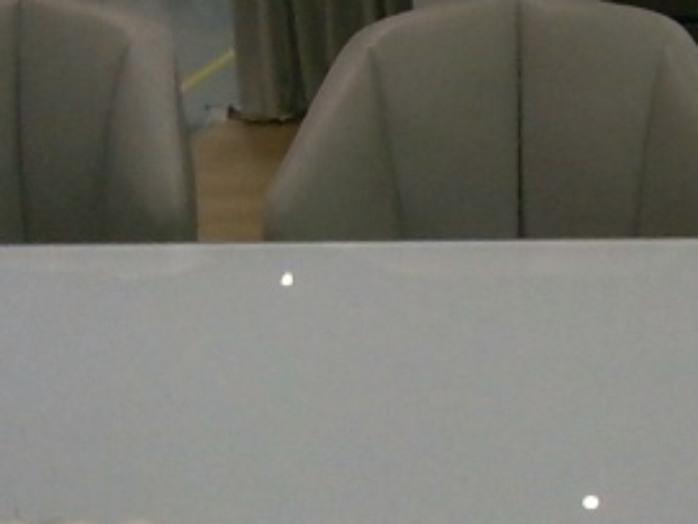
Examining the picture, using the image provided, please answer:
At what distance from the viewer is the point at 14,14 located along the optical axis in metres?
1.196

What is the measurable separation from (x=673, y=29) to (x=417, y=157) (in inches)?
11.15

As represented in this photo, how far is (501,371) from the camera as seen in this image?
2.260 ft

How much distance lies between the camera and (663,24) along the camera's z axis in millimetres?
1005

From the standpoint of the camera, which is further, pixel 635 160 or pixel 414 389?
pixel 635 160

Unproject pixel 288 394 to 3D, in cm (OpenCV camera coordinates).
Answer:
(-3.9, 8.8, 68.5)

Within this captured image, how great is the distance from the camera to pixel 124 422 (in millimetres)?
672

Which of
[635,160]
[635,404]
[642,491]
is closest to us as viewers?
[642,491]

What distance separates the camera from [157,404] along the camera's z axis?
0.690 meters

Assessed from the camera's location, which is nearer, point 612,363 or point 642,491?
point 642,491

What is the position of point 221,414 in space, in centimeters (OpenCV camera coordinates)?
(-8.0, 9.8, 66.7)

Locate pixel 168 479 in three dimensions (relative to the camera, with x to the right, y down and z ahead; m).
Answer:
(-0.104, 0.126, 0.604)

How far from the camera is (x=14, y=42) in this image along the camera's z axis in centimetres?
118.4

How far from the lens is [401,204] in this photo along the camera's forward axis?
3.419ft

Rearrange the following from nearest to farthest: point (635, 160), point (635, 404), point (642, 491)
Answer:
point (642, 491) < point (635, 404) < point (635, 160)

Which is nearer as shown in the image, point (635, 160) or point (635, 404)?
point (635, 404)

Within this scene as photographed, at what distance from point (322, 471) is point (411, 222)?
483mm

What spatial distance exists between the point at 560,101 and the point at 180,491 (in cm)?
59.3

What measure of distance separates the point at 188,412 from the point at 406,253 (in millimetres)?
288

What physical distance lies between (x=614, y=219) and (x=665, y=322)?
297mm

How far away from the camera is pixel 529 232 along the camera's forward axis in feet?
3.383

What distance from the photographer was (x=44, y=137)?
45.54 inches

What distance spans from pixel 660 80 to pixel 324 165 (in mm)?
336
